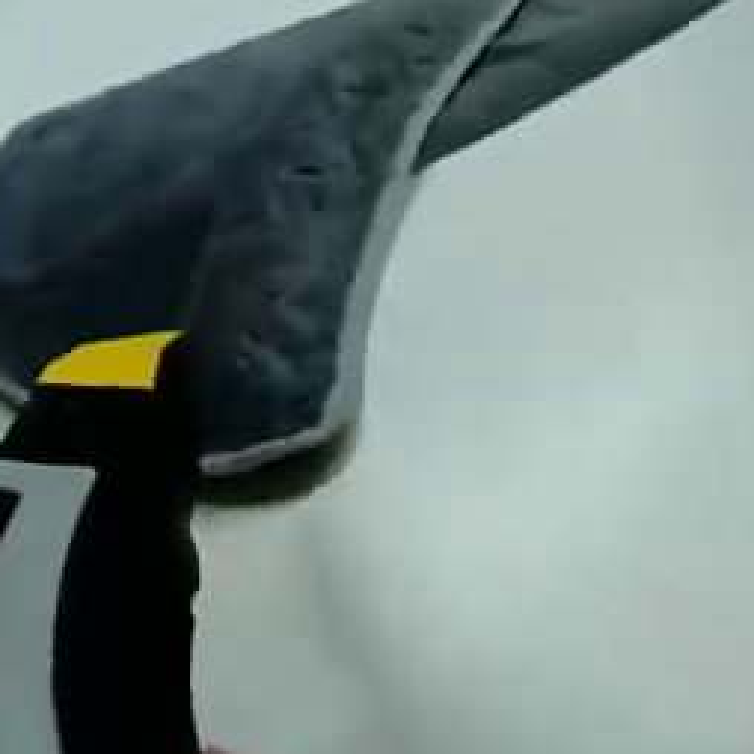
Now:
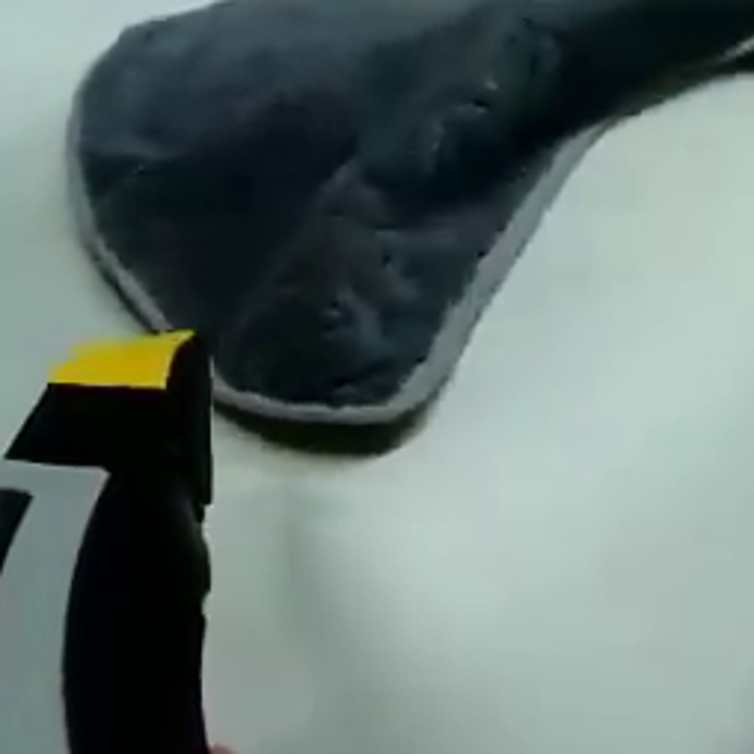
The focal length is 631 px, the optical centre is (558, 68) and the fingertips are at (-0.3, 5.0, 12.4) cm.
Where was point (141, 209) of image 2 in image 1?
[27, 324]
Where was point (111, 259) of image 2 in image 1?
out of view
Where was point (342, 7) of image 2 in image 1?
[229, 89]
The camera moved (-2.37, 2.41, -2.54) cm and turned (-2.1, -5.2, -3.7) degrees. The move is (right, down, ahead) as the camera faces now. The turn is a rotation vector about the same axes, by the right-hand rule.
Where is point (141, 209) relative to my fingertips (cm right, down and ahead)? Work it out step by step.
Match in image 1: (27, 324)
Lens distortion: too large to triangulate
Depth ~ 18.9 cm
Right of the camera ~ -15.3 cm
Down from the camera ~ 5.2 cm
Offset = (right, down, depth) - fingertips = (-15.3, 5.2, 18.9) - (-0.3, 5.0, 12.4) = (-15.0, 0.2, 6.5) cm
Would closing now pinch that exact spot? no
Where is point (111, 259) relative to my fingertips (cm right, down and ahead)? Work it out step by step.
Match in image 1: out of view, so can't triangulate
Depth ~ 17.1 cm
Right of the camera ~ -15.6 cm
Down from the camera ~ 6.7 cm
Offset = (right, down, depth) - fingertips = (-15.6, 6.7, 17.1) - (-0.3, 5.0, 12.4) = (-15.3, 1.7, 4.7) cm
Would closing now pinch that exact spot? no
